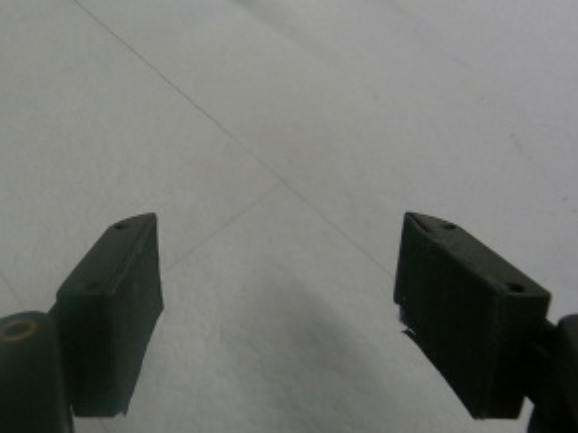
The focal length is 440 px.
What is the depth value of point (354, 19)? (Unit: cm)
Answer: 21.9
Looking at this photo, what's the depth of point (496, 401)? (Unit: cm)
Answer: 7.5
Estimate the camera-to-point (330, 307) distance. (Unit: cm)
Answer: 13.9
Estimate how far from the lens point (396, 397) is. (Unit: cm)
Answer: 12.8
